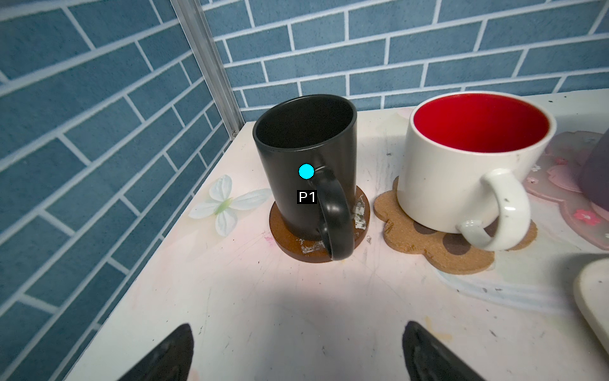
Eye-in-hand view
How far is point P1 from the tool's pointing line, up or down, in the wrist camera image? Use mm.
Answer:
Nudge it 42 mm up.
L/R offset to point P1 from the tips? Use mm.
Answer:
8 mm right.
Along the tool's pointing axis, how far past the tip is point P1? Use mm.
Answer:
Point P1: 79 mm.
